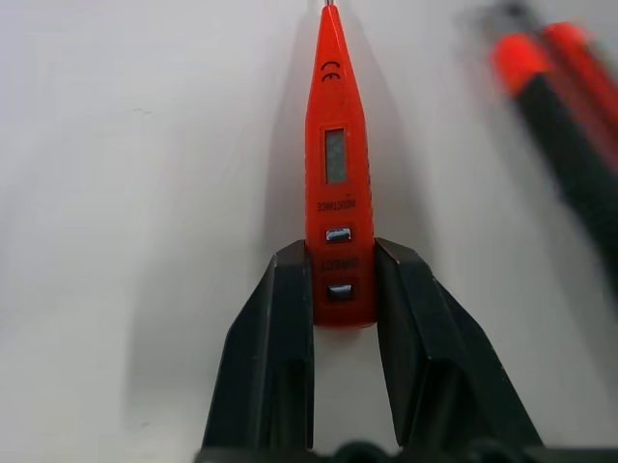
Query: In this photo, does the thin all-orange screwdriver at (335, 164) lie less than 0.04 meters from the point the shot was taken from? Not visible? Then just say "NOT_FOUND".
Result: no
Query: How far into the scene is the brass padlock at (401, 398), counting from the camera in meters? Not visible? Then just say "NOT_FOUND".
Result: NOT_FOUND
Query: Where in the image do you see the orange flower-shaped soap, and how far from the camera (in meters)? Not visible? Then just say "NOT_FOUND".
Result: NOT_FOUND
